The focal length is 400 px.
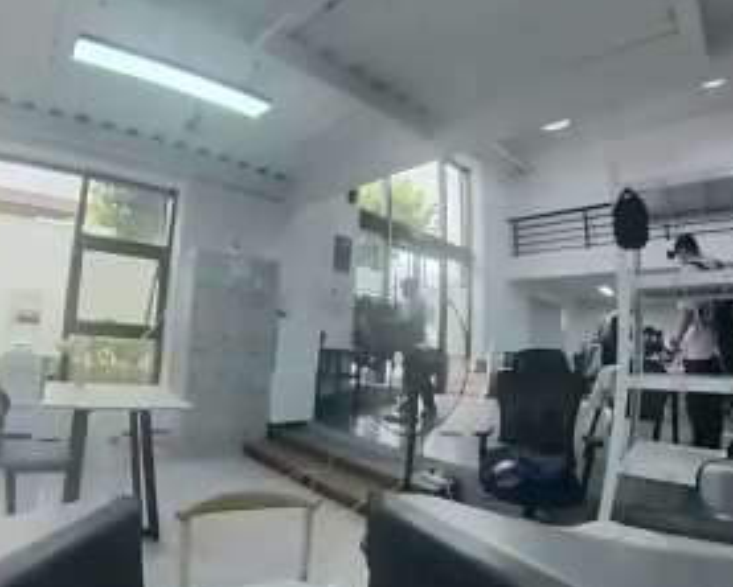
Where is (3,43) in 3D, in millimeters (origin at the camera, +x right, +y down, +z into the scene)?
(-2628, -1988, 1982)

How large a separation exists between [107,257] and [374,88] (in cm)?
334.9

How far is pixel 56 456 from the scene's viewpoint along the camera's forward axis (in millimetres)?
1803

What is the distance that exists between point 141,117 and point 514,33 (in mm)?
3387

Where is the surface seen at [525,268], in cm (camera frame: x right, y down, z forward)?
(361.9, -56.2, 929.0)

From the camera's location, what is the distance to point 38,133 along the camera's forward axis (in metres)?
2.96

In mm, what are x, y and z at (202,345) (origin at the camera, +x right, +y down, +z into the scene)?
(-1659, 538, 3876)

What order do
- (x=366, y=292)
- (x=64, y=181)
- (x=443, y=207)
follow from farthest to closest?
(x=443, y=207), (x=366, y=292), (x=64, y=181)

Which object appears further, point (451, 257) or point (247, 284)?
point (451, 257)

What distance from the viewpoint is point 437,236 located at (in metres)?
8.07

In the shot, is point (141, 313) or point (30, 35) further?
point (141, 313)

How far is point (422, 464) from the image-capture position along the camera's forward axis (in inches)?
142.40

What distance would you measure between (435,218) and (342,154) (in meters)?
3.83

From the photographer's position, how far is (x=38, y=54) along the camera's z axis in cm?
221.6

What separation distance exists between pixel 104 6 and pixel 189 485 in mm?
3743

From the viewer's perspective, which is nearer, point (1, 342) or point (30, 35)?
point (30, 35)

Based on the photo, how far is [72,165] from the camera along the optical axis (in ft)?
11.52

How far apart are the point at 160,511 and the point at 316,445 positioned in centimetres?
190.1

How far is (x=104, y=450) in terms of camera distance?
3054 mm

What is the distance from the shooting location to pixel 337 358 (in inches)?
225.35

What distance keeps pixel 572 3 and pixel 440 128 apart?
1.68 meters

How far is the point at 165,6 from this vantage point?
1.88 meters

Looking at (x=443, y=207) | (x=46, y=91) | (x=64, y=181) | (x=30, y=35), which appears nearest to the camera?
(x=30, y=35)
